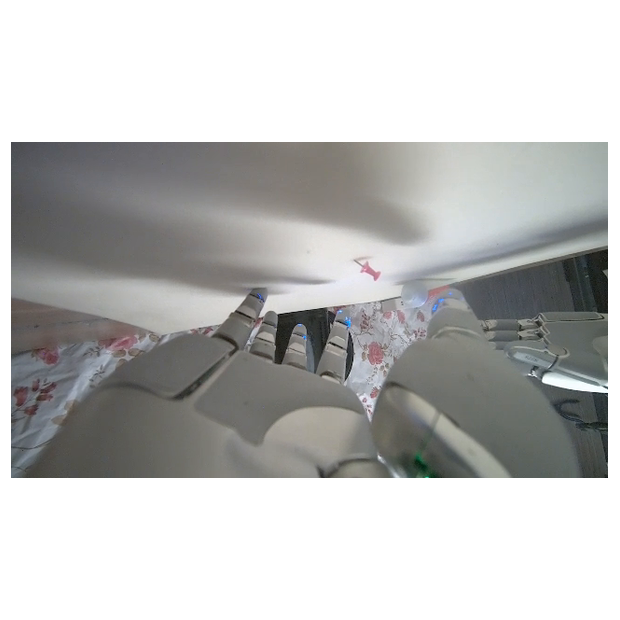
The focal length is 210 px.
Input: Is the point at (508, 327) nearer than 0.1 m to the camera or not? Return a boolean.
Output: false
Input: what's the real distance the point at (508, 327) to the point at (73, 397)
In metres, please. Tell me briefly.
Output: Straight line: 0.755 m.
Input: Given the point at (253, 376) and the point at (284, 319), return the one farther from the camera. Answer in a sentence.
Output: The point at (284, 319) is deeper.
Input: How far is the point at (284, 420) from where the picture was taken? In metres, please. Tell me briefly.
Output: Maybe 0.057 m.
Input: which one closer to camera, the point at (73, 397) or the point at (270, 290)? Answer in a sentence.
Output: I'd say the point at (270, 290).
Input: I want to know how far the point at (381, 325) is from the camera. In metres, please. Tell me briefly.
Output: Around 0.883 m.
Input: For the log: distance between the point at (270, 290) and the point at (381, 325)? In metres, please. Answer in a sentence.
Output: I get 0.759 m.
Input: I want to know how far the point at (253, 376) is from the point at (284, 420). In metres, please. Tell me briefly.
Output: Close to 0.017 m.
